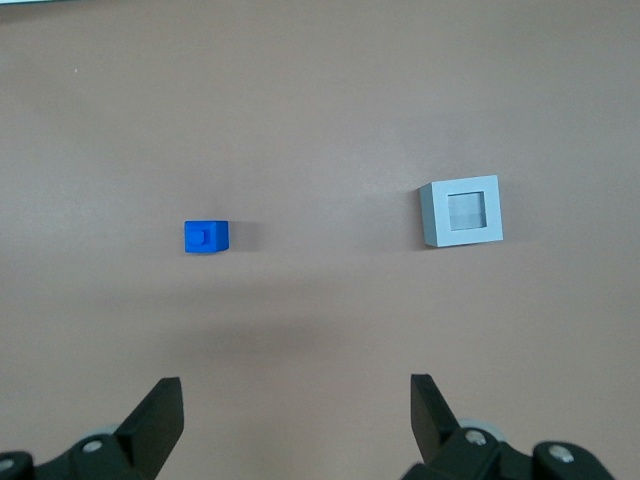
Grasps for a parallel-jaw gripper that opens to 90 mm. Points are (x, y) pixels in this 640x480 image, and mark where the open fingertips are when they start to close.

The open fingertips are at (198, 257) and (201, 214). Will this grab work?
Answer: Yes

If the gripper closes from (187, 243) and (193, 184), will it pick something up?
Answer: No

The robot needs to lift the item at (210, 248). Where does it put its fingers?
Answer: [[179, 242], [234, 232]]

